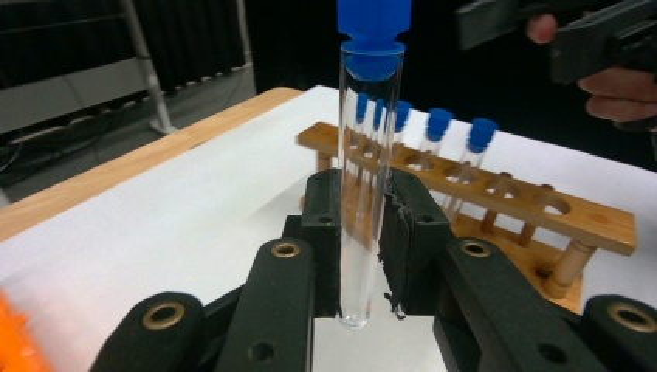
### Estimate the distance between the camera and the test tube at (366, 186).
7.8 cm

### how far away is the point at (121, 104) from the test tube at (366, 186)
235.9 cm

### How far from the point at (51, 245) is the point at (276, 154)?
24.5 cm

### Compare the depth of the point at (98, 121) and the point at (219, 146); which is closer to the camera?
The point at (219, 146)

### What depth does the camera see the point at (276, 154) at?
43.2 cm

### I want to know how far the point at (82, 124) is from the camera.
187.5 cm

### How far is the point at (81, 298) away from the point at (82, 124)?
205.2 cm

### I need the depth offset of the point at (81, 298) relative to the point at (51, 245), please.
-4.4 cm

